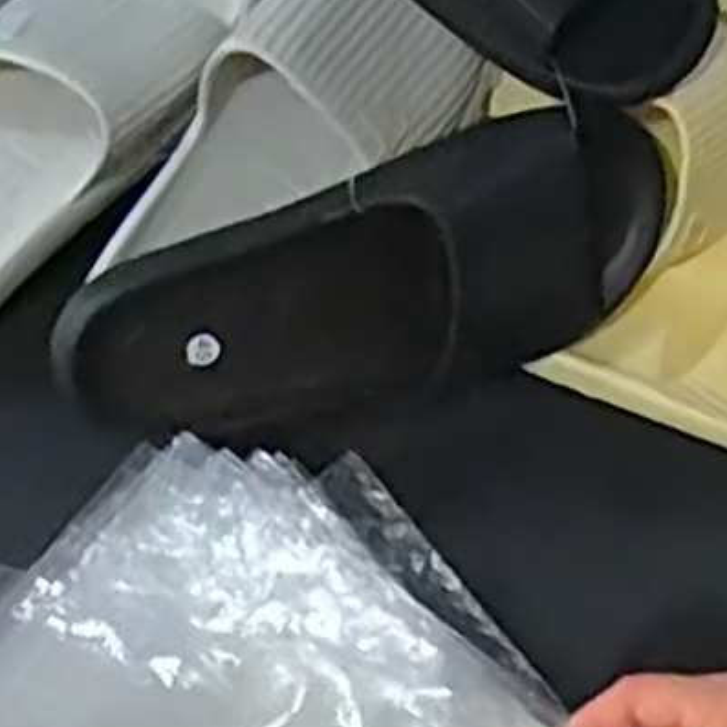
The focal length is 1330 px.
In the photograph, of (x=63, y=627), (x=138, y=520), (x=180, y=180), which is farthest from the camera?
(x=180, y=180)

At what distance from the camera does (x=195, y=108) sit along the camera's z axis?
63.2 cm

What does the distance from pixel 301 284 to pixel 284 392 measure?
0.051 metres

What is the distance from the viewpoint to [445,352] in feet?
1.927

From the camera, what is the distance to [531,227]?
0.572 meters

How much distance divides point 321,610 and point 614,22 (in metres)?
0.294

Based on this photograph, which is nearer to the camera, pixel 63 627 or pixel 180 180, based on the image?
pixel 63 627

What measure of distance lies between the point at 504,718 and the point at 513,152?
24.0 centimetres

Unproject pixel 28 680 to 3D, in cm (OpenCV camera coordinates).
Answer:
(-11.9, 11.3, 48.8)

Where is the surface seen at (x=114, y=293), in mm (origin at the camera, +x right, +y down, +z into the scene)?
(-106, -30, 570)

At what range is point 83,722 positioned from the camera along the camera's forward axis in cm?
48.4

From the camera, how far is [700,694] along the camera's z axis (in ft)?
1.491

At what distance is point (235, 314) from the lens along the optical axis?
581 mm

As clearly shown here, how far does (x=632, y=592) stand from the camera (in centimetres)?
60.6

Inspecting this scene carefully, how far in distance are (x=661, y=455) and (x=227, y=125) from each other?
26.0 cm

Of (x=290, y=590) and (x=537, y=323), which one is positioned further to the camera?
(x=537, y=323)

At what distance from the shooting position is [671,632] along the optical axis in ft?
1.980

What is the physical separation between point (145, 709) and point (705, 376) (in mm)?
306

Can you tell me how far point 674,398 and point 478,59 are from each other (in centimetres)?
19.0

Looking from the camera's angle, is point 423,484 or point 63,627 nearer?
point 63,627

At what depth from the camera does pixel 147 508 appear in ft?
1.822

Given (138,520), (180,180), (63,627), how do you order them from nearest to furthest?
(63,627), (138,520), (180,180)

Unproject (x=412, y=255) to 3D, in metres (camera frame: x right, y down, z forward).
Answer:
(0.021, -0.046, 0.567)
